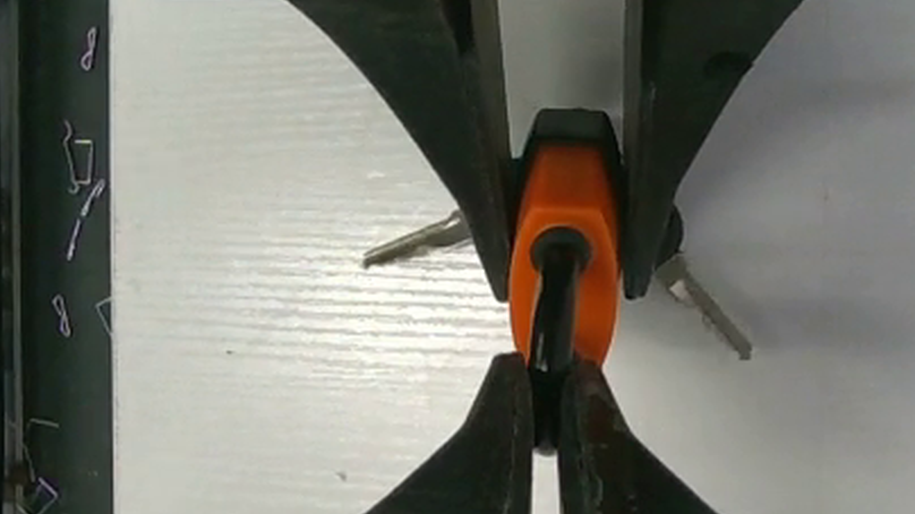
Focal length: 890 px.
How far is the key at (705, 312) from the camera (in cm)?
21.7
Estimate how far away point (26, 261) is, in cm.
26.6
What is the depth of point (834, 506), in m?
0.218
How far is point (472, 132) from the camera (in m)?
0.153
